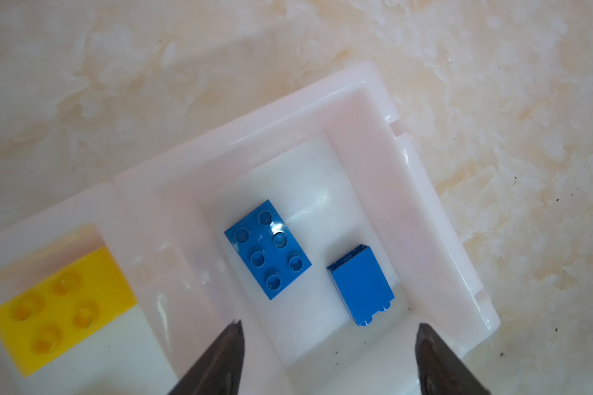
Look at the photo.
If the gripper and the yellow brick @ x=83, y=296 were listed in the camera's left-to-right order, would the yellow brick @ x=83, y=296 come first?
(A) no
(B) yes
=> (B) yes
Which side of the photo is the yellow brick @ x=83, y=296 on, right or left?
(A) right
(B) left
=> (B) left
